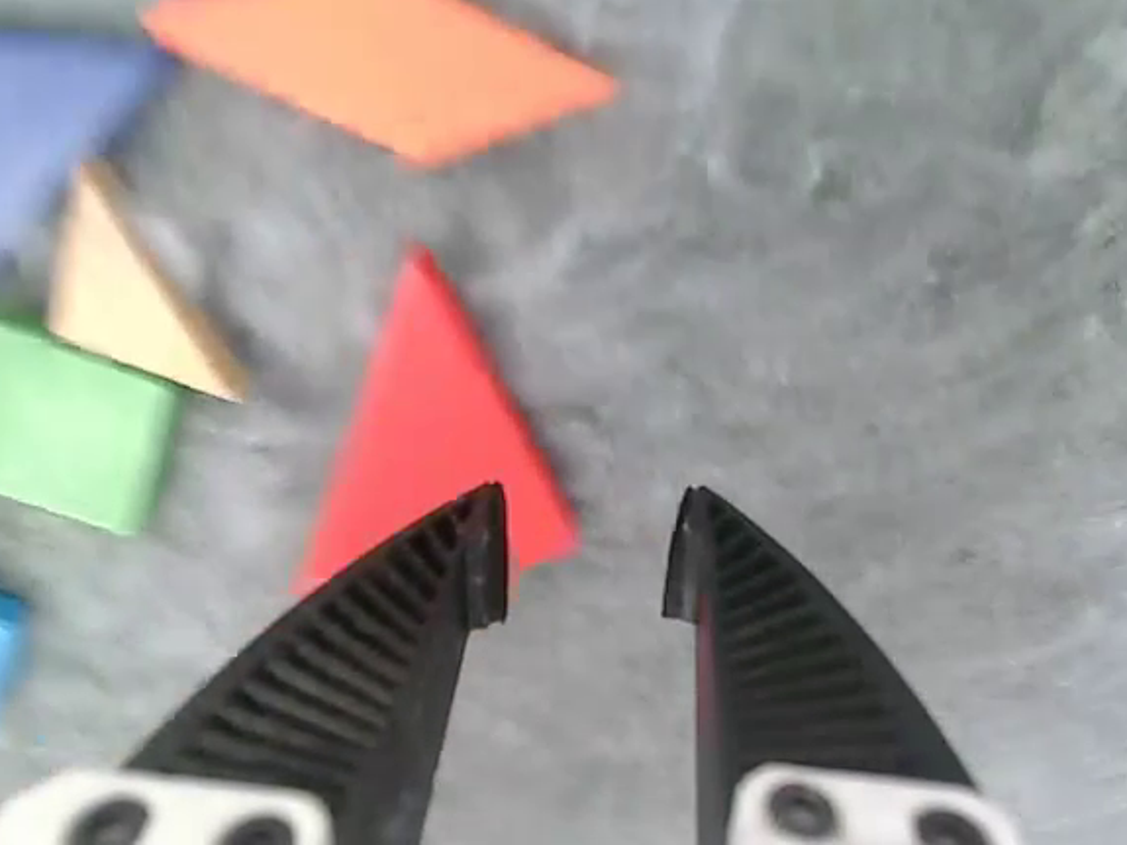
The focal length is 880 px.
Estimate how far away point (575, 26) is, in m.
0.150
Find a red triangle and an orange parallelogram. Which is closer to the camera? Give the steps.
Red triangle: at (424, 434), depth ≈ 17.7 cm
Orange parallelogram: at (379, 46), depth ≈ 14.5 cm
Comparison: 14.5 < 17.7
Closer to the camera: orange parallelogram
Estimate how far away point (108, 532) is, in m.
0.188
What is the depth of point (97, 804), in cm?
7.2
